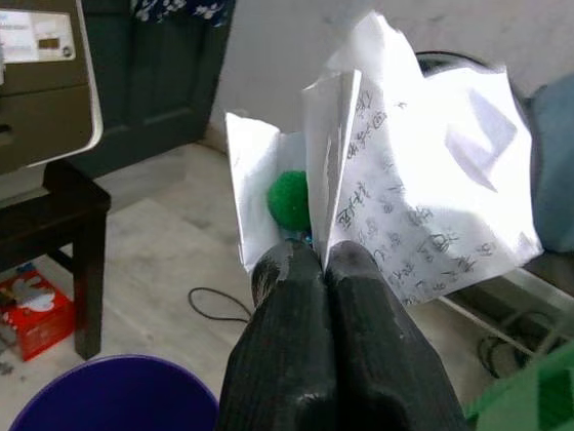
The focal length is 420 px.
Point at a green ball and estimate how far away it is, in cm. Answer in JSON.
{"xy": [288, 194], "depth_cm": 11.9}
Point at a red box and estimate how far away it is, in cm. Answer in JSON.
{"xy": [31, 315], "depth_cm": 85.4}
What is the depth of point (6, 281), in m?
0.89
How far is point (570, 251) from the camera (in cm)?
112.6
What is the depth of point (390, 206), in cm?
11.4
